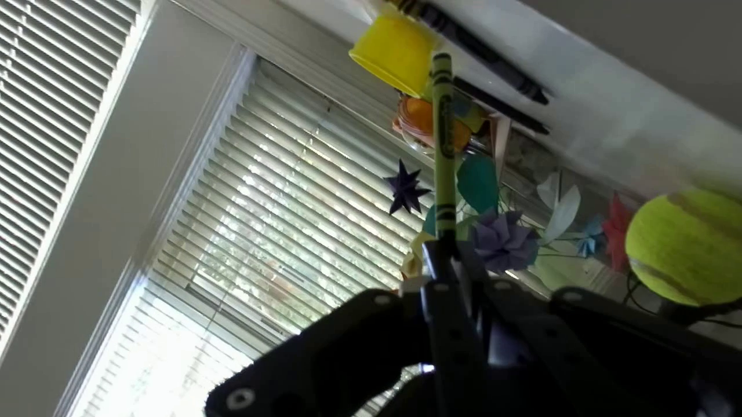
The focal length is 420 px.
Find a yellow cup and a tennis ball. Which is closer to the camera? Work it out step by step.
Yellow cup: at (394, 55), depth ≈ 27.7 cm
Tennis ball: at (687, 245), depth ≈ 21.8 cm
Depths: 21.8 < 27.7
Closer to the camera: tennis ball
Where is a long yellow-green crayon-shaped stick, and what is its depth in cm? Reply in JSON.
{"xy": [444, 144], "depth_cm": 17.5}
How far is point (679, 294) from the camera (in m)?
0.23
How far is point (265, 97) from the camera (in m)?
0.65
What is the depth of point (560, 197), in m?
0.48
